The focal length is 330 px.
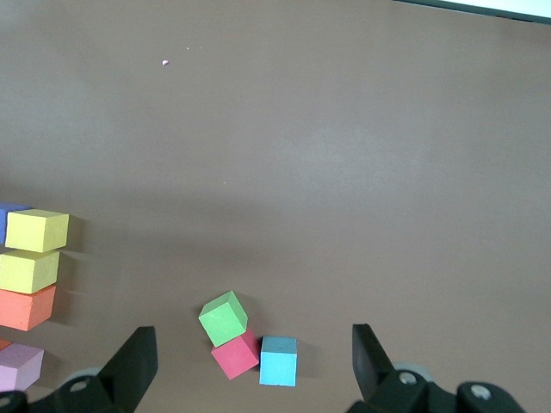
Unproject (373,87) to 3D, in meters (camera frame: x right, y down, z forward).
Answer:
(0.166, -0.209, 0.575)

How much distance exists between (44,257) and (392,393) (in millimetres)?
641

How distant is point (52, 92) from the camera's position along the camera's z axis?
1.910 ft

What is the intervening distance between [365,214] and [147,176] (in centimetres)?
39.4

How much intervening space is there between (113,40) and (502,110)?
68.8 centimetres

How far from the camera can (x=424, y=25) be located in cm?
56.5

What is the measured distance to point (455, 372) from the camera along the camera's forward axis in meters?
0.618

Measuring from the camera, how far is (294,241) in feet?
1.968

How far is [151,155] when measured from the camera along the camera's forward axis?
23.23 inches

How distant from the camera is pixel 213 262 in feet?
1.986

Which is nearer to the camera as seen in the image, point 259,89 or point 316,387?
point 259,89

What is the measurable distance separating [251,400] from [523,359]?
514mm

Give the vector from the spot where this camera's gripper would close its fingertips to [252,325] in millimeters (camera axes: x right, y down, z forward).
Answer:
(-35, 158, 451)

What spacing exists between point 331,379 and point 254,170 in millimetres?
416

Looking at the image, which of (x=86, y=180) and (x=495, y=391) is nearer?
(x=495, y=391)

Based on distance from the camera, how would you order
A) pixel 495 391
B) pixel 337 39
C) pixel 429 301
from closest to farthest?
pixel 495 391, pixel 337 39, pixel 429 301

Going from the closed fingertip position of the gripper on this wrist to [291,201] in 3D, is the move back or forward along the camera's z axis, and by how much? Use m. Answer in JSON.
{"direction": "forward", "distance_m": 0.430}

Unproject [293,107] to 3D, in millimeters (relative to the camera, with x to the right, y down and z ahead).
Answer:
(27, -176, 580)

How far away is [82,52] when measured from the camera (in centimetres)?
57.6

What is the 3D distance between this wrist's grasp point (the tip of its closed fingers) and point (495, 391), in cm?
10.1

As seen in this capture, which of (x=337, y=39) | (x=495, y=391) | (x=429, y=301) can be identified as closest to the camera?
(x=495, y=391)

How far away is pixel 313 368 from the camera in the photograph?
62.1cm

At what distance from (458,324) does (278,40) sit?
60.5 cm

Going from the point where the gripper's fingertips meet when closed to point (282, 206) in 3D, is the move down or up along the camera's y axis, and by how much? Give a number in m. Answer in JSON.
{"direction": "up", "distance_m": 0.063}

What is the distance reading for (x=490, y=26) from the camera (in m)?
0.564

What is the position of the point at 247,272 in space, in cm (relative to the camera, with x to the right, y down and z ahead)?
(-5.5, 11.7, 60.6)
